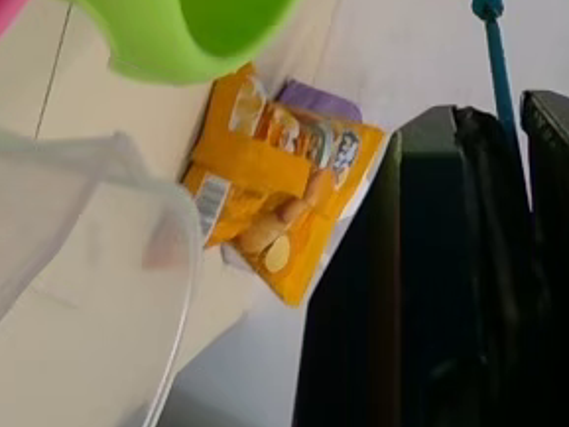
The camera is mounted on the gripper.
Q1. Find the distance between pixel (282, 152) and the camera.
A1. 47.0 centimetres.

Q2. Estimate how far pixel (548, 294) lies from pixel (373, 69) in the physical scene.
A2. 66.8 centimetres.

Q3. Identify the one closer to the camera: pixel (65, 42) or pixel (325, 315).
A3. Pixel (325, 315).

